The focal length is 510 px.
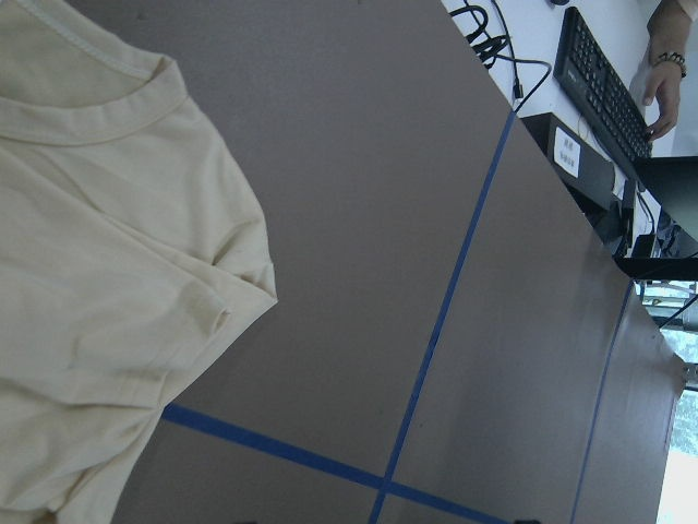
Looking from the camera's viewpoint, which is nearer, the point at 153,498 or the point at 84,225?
the point at 84,225

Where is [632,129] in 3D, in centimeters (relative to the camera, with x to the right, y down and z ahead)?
(57.8, -27.7, 103.5)

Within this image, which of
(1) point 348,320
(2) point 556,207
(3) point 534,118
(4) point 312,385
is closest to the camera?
(4) point 312,385

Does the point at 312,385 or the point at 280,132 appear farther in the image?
the point at 312,385

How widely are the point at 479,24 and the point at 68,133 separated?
0.483 meters

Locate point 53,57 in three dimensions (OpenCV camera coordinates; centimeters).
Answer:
(-14.2, -10.0, 24.3)

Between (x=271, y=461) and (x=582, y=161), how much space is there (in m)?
0.650

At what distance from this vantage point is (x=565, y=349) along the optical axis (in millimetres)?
647

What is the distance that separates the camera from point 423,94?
1.443 feet

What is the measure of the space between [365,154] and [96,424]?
0.844 ft

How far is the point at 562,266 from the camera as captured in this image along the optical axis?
24.99 inches

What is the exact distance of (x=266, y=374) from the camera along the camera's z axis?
0.333 metres

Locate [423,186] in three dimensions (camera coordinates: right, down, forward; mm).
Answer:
(65, -69, 442)

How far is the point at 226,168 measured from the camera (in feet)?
1.002

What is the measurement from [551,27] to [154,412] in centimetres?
83.1

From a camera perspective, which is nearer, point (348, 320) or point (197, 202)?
point (197, 202)

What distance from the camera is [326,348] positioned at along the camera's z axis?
0.369 m

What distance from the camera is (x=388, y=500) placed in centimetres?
42.0

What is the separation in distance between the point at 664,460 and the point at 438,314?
0.800 meters

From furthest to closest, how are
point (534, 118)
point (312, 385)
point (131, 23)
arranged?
1. point (534, 118)
2. point (312, 385)
3. point (131, 23)

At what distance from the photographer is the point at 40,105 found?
239 millimetres

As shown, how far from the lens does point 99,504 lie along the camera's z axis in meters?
0.249
